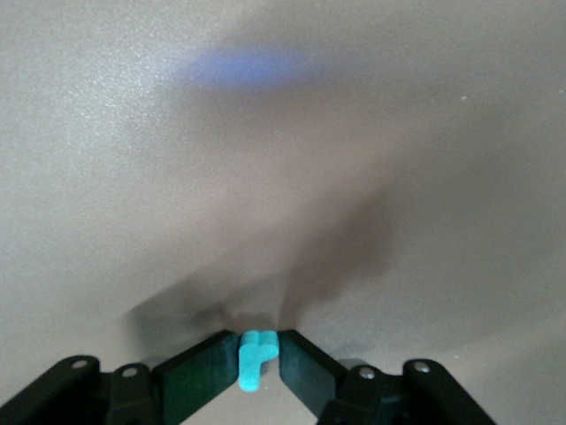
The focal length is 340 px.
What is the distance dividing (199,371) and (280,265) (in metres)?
0.047

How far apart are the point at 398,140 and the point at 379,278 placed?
54mm

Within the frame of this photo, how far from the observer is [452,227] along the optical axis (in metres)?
0.130

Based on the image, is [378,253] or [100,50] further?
[378,253]

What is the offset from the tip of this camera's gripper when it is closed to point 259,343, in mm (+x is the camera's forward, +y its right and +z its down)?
(-25, 0, -7)

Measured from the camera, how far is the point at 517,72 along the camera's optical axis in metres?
0.112

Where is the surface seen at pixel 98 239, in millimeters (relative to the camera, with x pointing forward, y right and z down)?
(127, -70, 10)

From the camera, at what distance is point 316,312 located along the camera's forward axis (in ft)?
0.464

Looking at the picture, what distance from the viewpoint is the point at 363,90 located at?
113mm

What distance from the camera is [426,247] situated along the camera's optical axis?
0.436 ft

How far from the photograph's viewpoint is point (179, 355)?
12.0cm

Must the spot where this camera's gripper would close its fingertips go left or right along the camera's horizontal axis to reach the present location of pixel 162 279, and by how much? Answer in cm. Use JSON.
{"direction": "left", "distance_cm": 3.7}

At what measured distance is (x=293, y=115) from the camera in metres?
0.115

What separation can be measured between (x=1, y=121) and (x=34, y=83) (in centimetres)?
1.8

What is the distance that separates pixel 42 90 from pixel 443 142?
0.443 feet

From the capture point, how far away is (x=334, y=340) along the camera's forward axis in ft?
0.480

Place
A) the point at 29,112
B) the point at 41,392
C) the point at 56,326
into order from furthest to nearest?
the point at 56,326
the point at 29,112
the point at 41,392

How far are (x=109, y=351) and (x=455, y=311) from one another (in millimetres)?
148

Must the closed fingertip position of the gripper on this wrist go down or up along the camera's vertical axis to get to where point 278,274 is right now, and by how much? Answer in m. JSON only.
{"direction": "up", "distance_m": 0.036}

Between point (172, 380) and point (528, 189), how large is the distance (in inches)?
5.64

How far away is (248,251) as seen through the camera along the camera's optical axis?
5.15 inches

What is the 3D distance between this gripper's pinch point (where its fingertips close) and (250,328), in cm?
2.4

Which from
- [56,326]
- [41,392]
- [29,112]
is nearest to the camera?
[41,392]

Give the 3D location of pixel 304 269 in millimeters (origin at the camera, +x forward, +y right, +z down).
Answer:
(134, 8, 22)

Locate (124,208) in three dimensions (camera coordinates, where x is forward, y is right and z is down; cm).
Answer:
(12.4, -5.8, -0.2)

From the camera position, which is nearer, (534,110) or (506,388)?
(534,110)

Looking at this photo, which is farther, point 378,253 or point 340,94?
point 378,253
